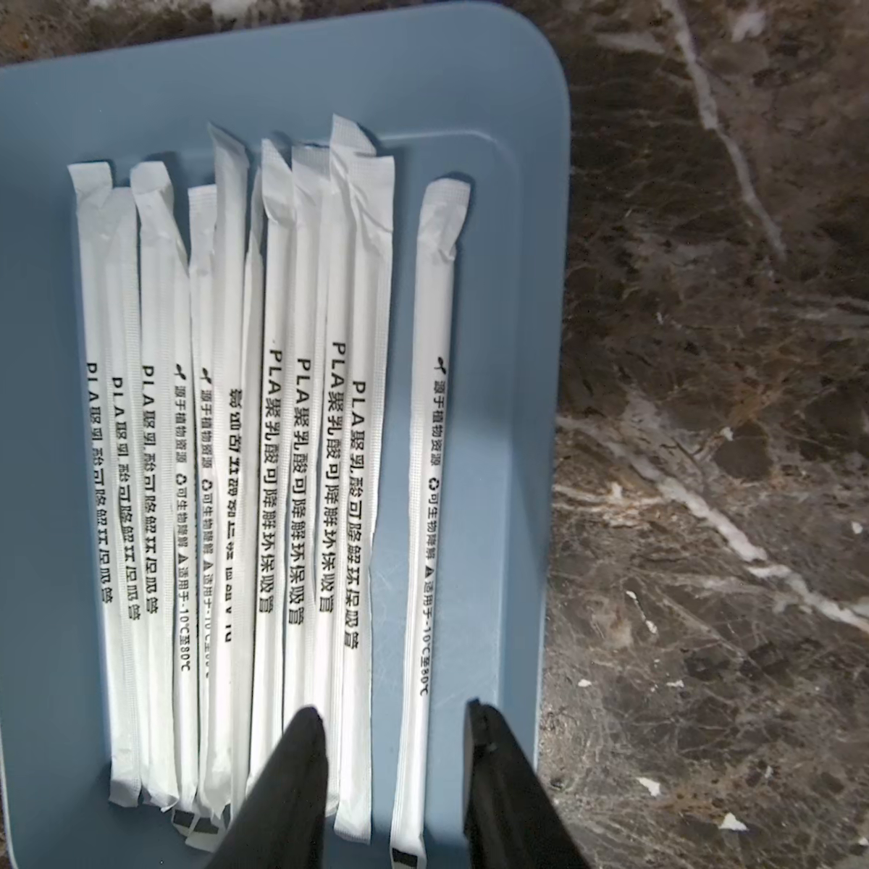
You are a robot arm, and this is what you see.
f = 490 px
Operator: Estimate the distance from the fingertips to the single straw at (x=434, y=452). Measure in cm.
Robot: Distance is 8.7 centimeters.
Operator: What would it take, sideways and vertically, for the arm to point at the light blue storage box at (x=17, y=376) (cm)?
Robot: Go 13.2 centimeters to the left and 3.2 centimeters up.
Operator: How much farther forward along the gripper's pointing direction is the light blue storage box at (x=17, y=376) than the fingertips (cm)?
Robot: I'd say 9.9 centimeters.
